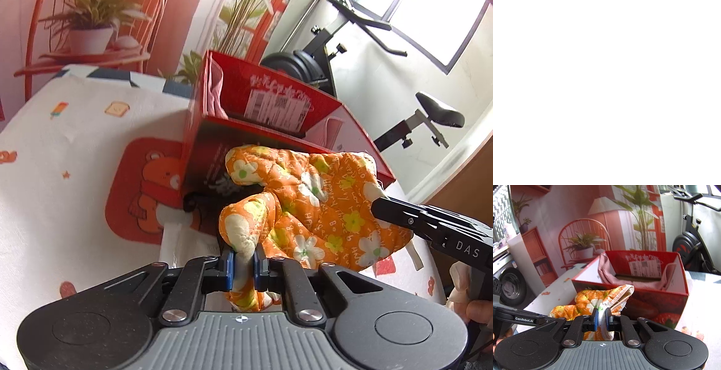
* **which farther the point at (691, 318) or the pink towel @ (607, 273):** The pink towel @ (607, 273).
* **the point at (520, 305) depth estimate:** 1055 mm.
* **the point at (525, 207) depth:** 587 mm.
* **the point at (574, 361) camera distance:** 39 mm.
